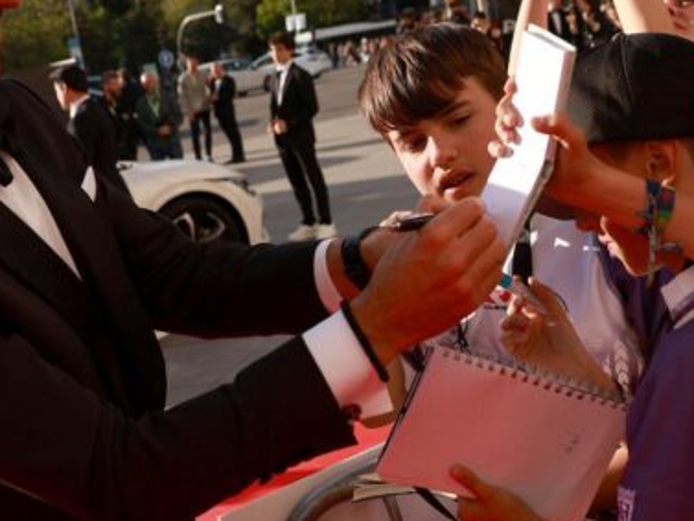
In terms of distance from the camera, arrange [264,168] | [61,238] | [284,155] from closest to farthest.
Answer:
[61,238] < [284,155] < [264,168]

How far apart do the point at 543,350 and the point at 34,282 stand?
902 millimetres

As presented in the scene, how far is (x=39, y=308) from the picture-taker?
1783 millimetres

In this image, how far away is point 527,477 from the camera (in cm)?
186

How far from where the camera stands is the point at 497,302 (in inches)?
92.7

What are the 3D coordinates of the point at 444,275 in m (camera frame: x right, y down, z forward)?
(0.13, 0.02, 1.60)

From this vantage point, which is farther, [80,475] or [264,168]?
[264,168]

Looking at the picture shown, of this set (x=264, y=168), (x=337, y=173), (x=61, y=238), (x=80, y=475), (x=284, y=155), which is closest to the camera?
(x=80, y=475)

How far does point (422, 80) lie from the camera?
2.67 metres

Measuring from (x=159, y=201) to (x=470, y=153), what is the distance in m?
6.40

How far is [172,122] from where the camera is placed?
718 inches

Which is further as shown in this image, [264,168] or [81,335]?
[264,168]

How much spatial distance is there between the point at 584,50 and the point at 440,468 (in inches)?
32.6

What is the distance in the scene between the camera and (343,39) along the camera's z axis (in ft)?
254

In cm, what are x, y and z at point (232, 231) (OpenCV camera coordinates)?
(-86, -23, 926)

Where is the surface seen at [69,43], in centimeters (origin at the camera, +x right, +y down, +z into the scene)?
(-1483, -1175, 6643)

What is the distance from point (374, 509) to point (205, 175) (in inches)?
275

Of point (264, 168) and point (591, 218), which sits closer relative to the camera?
point (591, 218)

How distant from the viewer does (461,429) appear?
5.88ft

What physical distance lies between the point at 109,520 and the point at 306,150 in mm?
9708

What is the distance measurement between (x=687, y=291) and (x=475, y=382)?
35cm

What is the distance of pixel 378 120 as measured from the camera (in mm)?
2801

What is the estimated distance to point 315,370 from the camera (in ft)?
5.55
